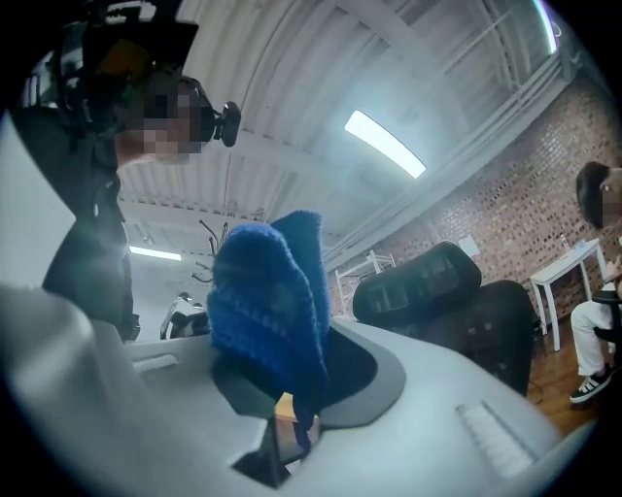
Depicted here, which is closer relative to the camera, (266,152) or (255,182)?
(266,152)

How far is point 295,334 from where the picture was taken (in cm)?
6.5

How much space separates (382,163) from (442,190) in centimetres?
110.0

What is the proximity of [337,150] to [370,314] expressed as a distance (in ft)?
6.551

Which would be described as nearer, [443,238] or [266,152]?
[266,152]

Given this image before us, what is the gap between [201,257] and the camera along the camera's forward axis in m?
3.672

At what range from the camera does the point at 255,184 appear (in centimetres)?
205.1

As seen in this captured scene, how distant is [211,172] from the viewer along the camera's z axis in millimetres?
1688

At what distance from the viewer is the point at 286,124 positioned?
53.58 inches

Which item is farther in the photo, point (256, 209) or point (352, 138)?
point (256, 209)

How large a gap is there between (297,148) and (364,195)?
48.23 inches

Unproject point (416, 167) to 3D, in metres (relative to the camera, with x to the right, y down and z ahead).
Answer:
(1.189, -0.902, 1.348)

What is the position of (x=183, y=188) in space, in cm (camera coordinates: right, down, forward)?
(-201.9, -90.4, 177.3)

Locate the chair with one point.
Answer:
[457, 301]

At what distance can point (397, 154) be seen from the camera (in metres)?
1.217

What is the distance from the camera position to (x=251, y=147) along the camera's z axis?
1349 millimetres

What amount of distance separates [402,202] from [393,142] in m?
1.394

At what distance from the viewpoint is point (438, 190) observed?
1871 millimetres
